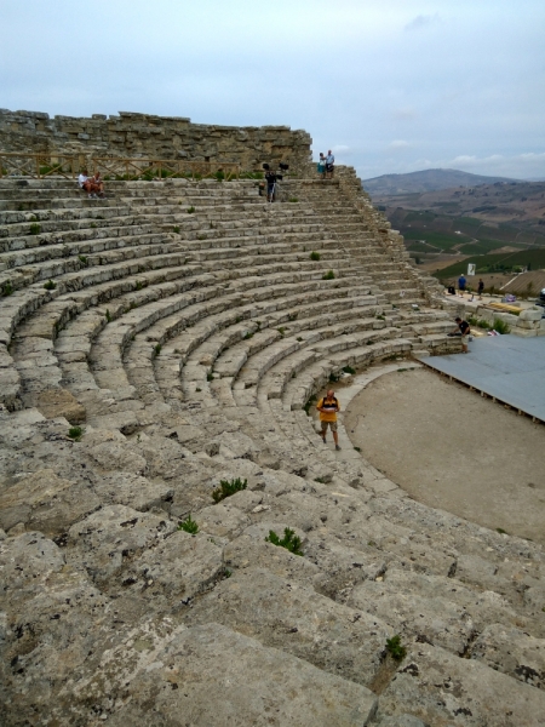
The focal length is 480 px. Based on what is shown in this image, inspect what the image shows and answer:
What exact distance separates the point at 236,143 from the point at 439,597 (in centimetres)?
1859

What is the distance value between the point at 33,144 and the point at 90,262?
26.3 feet

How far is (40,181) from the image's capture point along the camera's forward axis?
11.1 meters

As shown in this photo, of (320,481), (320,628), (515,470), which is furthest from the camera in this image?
(515,470)

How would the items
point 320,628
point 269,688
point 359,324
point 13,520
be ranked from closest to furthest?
point 269,688, point 320,628, point 13,520, point 359,324

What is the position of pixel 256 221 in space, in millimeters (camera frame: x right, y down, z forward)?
(-489, -4256, 14250)

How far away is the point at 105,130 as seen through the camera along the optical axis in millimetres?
16172

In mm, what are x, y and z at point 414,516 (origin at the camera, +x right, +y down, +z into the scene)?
(1597, 1720, 5348)

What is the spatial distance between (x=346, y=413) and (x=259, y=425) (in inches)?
115

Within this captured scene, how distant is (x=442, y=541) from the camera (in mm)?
4645

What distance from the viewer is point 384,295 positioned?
45.4 feet

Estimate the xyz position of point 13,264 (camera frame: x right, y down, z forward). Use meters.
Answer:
(-4.39, -1.68, 8.09)

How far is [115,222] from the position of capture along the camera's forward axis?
11.3 m

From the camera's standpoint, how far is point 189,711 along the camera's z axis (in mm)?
1756

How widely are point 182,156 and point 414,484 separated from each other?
49.4 feet

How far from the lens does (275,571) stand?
9.15ft

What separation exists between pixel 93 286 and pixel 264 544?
7.05 m

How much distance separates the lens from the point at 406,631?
250cm

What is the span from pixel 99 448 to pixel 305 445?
3.50 m

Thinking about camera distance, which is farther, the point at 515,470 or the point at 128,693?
the point at 515,470

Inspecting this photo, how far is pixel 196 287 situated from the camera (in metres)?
10.9

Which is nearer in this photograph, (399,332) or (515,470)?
(515,470)
